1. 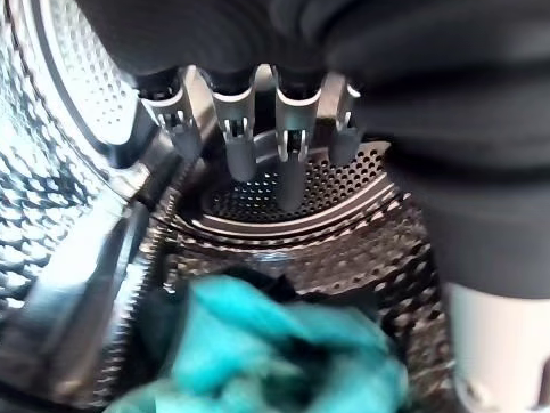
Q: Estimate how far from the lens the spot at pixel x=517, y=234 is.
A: 0.056 m
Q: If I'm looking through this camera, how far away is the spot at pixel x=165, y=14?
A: 0.071 m
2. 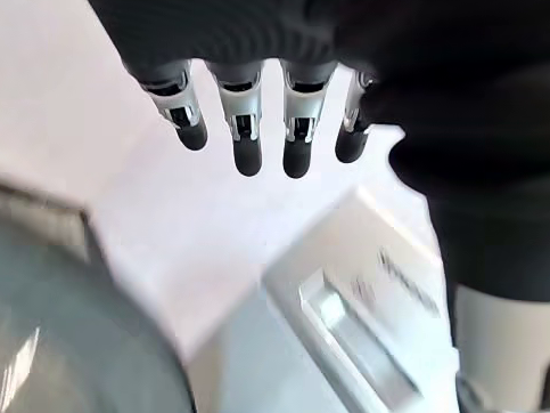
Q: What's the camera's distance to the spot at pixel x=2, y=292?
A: 0.164 m
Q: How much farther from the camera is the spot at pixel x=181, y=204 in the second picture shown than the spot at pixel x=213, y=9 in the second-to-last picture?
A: 0.941 m
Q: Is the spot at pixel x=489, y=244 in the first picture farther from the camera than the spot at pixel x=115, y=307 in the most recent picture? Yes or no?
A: no
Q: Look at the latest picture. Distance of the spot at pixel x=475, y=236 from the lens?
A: 0.065 m
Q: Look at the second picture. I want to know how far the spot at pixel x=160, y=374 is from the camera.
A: 0.211 m
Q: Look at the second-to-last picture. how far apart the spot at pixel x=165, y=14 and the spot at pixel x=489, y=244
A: 0.071 m
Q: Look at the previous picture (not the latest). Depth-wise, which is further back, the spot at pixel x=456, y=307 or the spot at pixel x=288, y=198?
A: the spot at pixel x=288, y=198
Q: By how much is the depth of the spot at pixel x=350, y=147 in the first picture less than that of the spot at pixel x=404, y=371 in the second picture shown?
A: 0.097 m
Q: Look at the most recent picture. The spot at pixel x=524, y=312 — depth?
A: 0.065 m
